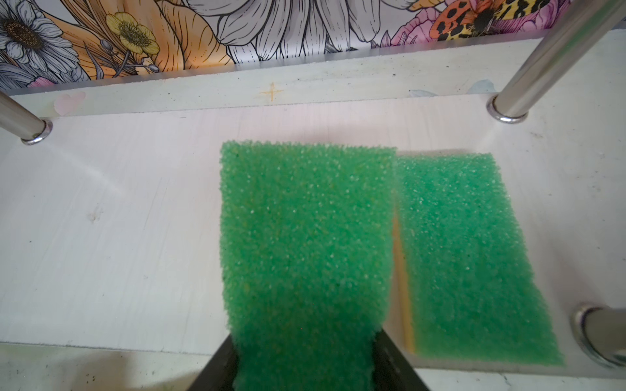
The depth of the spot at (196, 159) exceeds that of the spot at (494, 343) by 8.7 centimeters.
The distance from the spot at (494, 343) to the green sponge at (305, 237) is 11.6 centimeters.
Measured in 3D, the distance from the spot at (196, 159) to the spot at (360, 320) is 18.6 centimeters.
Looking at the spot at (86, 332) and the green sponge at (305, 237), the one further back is the spot at (86, 332).
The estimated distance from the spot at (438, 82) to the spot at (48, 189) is 44.7 centimeters.
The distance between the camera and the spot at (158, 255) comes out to 16.5 centimeters.
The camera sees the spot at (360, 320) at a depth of 7.8 centimeters.
